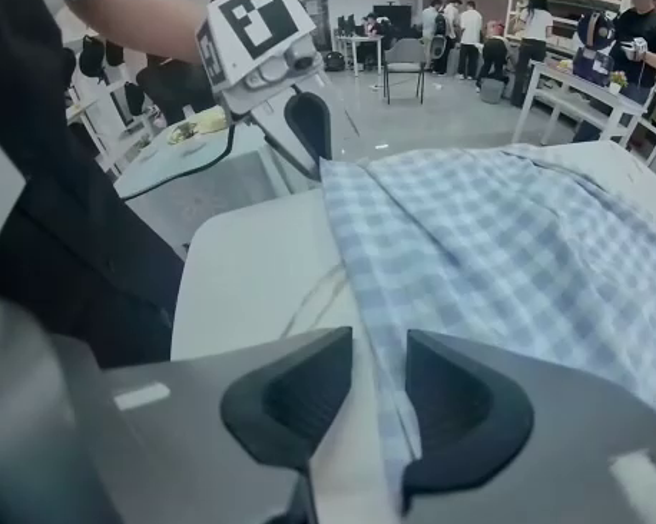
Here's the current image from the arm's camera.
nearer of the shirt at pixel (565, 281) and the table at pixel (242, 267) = The shirt
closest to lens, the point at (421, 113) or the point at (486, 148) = The point at (486, 148)
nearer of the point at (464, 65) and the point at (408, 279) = The point at (408, 279)
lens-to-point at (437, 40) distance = 2.4 metres
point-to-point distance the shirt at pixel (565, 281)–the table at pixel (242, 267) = 0.2 metres
